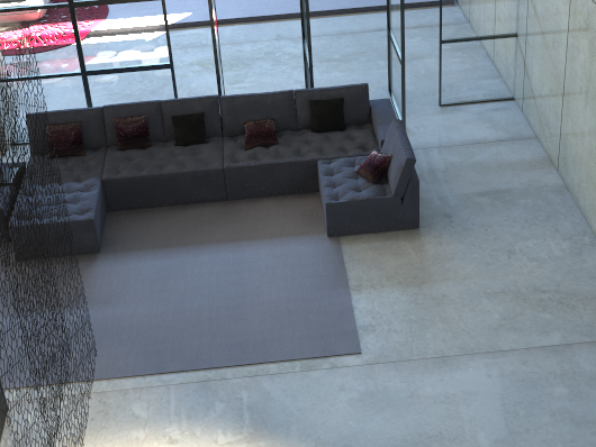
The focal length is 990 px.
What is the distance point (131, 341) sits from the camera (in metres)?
9.02

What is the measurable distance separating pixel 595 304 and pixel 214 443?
3.64m

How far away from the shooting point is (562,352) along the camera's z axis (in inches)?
338

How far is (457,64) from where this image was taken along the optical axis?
39.5 feet

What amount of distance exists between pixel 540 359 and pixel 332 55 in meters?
6.48

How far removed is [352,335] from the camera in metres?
8.90

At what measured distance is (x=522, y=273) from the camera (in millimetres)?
9486

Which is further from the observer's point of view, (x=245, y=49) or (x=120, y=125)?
(x=245, y=49)

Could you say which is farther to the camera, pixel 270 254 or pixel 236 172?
pixel 236 172

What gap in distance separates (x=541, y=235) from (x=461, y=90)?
2911 mm

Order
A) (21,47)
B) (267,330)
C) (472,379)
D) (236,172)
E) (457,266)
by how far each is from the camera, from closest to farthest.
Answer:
(472,379) < (267,330) < (457,266) < (236,172) < (21,47)

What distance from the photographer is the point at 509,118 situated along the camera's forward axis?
11954 mm

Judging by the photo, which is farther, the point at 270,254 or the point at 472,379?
the point at 270,254

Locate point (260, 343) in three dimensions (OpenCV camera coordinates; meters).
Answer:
(-0.33, 1.04, 8.89)

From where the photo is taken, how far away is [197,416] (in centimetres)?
824

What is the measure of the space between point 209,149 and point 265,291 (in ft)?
6.97

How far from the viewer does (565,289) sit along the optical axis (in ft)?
30.4

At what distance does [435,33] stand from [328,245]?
212 inches

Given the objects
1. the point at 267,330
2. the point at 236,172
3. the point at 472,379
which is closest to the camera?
the point at 472,379

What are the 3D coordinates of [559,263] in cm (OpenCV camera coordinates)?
(251, 37, 957)

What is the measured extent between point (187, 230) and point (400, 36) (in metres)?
3.33

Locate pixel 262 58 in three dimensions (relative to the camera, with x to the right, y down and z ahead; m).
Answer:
(-0.50, -2.33, 13.79)

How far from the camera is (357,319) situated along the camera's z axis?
9.09m
